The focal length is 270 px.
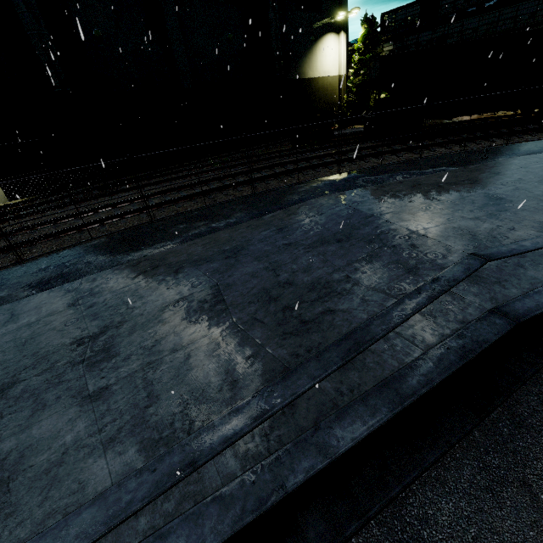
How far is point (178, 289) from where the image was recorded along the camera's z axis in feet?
16.8

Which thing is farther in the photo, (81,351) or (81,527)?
(81,351)

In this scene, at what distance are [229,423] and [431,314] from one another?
2.93 m

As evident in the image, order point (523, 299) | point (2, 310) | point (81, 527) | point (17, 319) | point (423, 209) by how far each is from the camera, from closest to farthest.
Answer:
1. point (81, 527)
2. point (523, 299)
3. point (17, 319)
4. point (2, 310)
5. point (423, 209)

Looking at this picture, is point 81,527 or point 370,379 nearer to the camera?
point 81,527

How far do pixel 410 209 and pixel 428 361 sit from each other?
16.2 feet

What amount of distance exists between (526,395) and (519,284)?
72.3 inches

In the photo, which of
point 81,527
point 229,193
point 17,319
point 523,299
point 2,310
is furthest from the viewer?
point 229,193

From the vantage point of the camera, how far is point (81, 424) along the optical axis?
117 inches

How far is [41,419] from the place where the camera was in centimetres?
310

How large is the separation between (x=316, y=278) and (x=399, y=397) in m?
2.40

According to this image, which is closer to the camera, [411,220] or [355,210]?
[411,220]

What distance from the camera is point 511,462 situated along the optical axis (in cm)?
238

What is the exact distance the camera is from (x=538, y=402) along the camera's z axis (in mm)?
2779

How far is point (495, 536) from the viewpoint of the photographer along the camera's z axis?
2016 millimetres

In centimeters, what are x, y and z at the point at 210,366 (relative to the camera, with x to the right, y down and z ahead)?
(-76, 120, 342)

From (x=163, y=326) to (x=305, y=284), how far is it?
7.85 ft

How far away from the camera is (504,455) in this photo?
2438 mm

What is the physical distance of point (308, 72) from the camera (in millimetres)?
28375

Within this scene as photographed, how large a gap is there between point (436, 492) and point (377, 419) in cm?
66

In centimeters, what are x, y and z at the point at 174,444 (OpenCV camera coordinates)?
(-95, 169, 265)

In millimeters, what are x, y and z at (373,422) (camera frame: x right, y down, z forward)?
(963, 1427, 2559)

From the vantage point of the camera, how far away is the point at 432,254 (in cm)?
497
